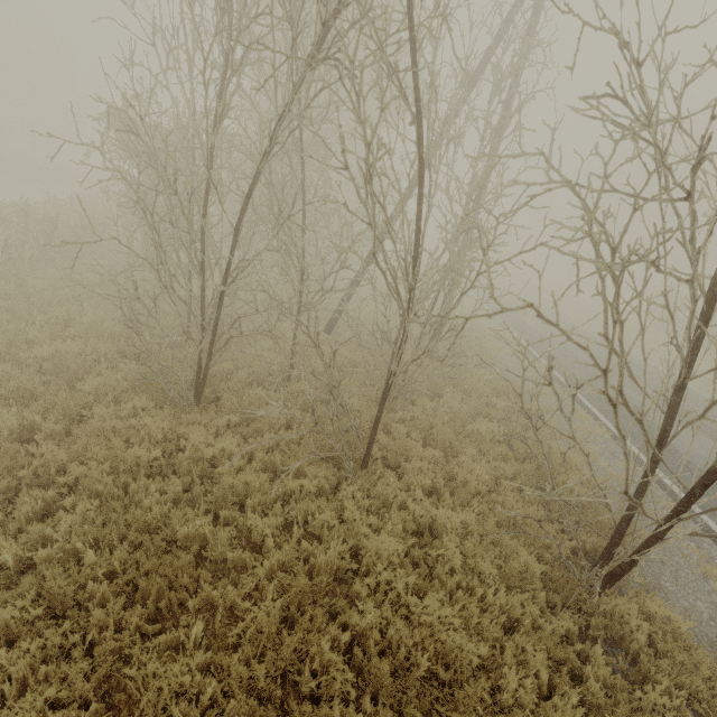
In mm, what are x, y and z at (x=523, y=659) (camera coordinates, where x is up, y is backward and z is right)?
(-3471, -4137, 1907)

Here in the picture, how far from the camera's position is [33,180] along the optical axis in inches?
1180

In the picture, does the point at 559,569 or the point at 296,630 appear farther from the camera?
the point at 559,569

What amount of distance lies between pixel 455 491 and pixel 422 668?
3181 millimetres

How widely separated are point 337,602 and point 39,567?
3.31 m

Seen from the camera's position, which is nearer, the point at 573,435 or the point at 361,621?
the point at 361,621

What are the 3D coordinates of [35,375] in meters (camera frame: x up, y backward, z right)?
(-0.32, -6.68, -6.02)

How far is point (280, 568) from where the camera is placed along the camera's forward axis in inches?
186

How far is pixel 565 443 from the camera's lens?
9.05 metres

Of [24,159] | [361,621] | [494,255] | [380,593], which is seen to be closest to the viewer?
[361,621]

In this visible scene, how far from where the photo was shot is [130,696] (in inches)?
134

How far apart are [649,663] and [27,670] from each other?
6.44 m

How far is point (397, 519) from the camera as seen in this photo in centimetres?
548

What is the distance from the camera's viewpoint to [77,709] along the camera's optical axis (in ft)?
10.3

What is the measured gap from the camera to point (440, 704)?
12.3 feet

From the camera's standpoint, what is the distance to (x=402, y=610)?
438cm

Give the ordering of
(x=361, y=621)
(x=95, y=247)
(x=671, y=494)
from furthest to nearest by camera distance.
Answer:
(x=95, y=247)
(x=671, y=494)
(x=361, y=621)

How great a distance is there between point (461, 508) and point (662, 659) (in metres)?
2.87

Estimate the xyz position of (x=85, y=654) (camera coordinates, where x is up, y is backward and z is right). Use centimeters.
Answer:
(-297, -360, -274)

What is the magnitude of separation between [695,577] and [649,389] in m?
9.79

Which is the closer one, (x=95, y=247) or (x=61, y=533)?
(x=61, y=533)

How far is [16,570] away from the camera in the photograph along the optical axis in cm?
413
